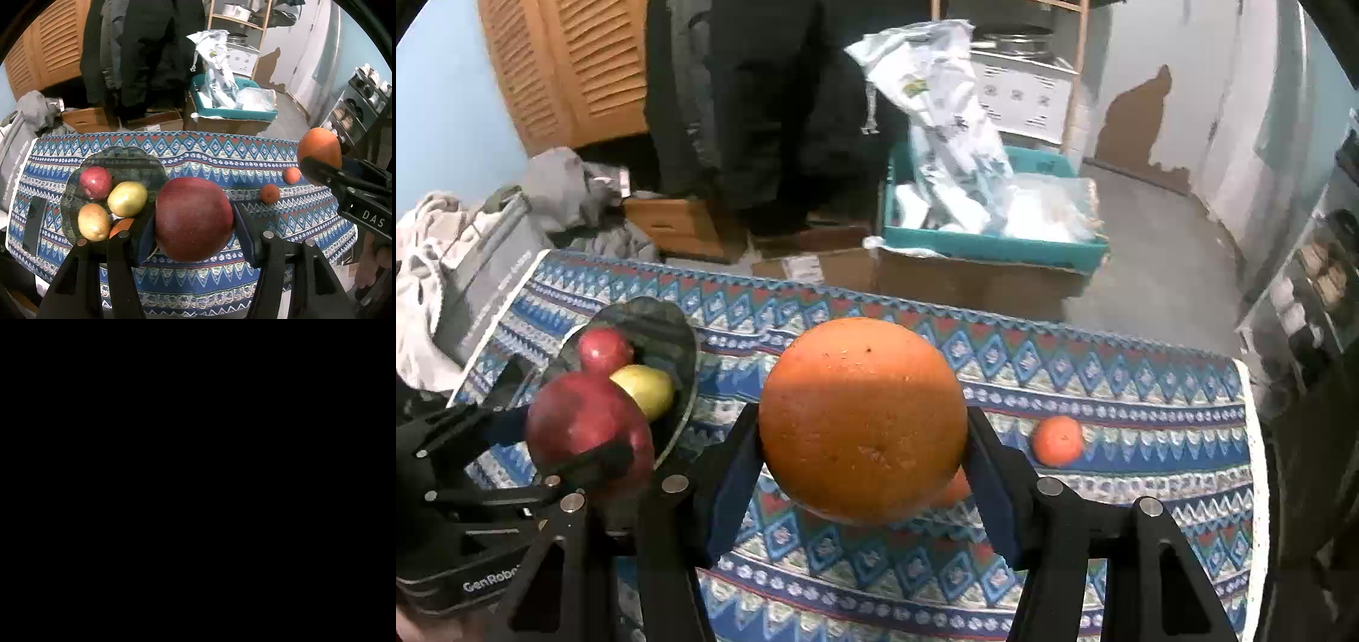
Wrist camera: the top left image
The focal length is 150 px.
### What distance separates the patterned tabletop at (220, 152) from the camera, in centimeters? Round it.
37 cm

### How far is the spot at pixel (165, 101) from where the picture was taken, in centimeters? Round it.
78 cm

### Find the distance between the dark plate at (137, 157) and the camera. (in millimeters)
315 mm

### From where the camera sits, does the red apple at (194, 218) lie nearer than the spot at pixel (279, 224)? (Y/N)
Y

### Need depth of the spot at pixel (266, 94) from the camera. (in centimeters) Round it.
53 cm

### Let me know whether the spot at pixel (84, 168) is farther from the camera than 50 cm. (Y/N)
N

